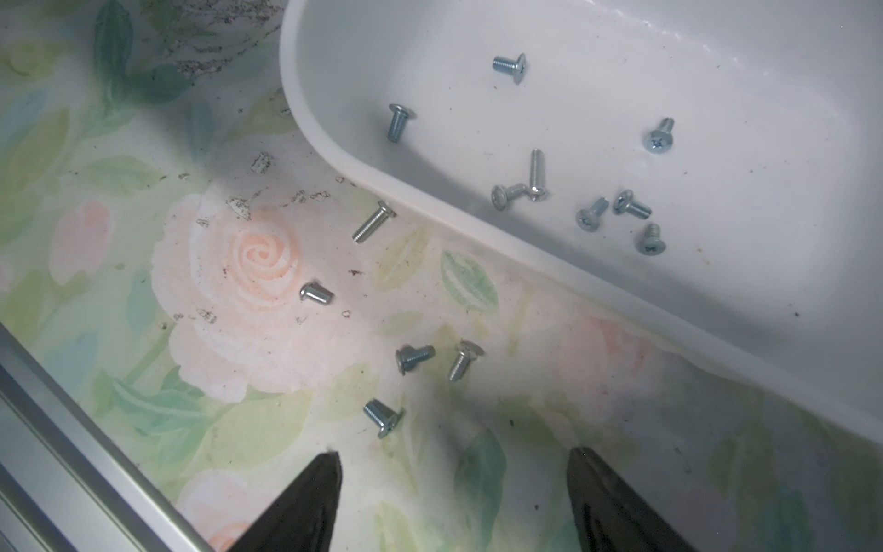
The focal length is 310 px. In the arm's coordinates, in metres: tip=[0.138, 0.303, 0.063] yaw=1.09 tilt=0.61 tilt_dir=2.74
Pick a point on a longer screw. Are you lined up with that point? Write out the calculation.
Longer screw: at (384, 416)
Spot straight below the gripper: (452, 416)
Gap right in the picture: about -0.032 m
Gap up in the picture: about -0.001 m
Picture right, in the arm's axes = (cos(yaw), sin(yaw)) = (cos(1.09), sin(1.09)) = (0.462, 0.887)
Picture up, in the arm's axes = (-sin(yaw), cos(yaw)) = (-0.887, 0.462)
Move = gap right * picture right + gap up * picture up = -0.032 * (0.462, 0.887) + (-0.001) * (-0.887, 0.462) = (-0.014, -0.029) m
Target = tip + move = (0.138, 0.303) + (-0.014, -0.029) = (0.124, 0.274) m
Distance to move = sqrt((-0.014)^2 + (-0.029)^2) = 0.032 m
Lined up (within 0.02 m)? 0.032 >= 0.02, so no
